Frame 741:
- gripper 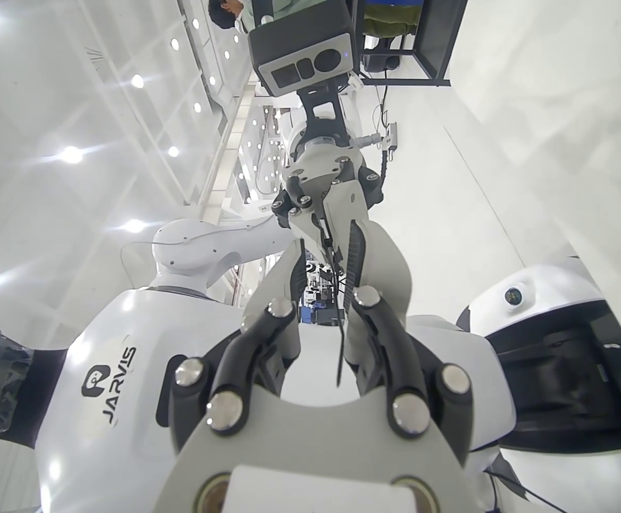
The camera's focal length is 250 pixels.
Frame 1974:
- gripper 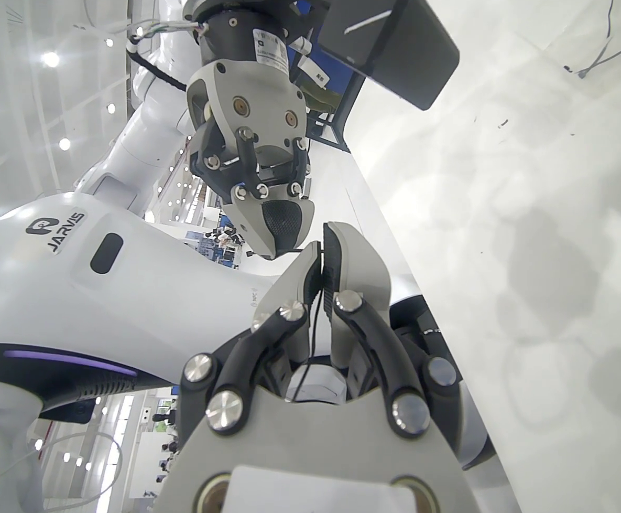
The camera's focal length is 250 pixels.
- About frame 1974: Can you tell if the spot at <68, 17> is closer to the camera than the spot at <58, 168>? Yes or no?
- Yes
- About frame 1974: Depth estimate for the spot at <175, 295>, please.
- 375 millimetres
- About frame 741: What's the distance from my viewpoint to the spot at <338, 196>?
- 167 millimetres
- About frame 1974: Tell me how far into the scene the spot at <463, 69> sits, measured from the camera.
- 315 millimetres
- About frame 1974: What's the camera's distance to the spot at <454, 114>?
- 321 millimetres
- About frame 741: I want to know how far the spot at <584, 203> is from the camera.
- 200 millimetres
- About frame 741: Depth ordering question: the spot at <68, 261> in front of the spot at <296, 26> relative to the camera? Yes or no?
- No
